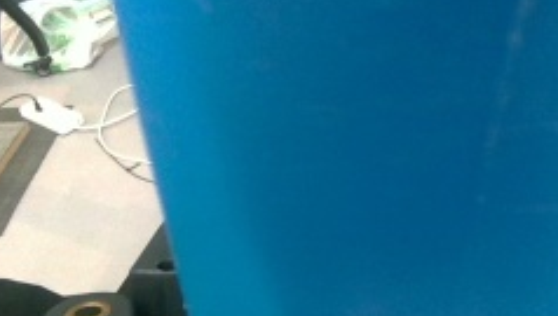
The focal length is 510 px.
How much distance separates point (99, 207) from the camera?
5.082 ft

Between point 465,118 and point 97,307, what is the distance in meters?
0.060

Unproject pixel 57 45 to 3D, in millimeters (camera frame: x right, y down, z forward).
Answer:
(-1042, -528, 2506)

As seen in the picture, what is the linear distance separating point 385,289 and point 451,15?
0.092 feet

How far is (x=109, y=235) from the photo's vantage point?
1439 mm

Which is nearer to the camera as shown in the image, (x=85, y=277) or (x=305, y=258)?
(x=305, y=258)

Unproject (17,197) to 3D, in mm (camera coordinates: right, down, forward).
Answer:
(-817, 127, 1638)

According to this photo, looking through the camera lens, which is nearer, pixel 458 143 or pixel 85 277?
pixel 458 143

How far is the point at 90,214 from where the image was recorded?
1527 millimetres

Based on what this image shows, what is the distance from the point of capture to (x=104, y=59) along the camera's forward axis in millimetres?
2457

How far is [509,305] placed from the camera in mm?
52

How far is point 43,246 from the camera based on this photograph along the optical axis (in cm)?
143.2

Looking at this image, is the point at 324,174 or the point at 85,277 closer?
the point at 324,174

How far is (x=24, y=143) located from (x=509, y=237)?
208.0cm

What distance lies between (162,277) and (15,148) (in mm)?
1997

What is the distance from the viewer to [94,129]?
6.323 ft

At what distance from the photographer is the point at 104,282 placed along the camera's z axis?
1297mm

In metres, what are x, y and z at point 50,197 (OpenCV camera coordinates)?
(-0.707, 0.126, 1.617)

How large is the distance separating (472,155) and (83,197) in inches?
65.94

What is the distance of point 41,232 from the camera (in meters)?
1.483
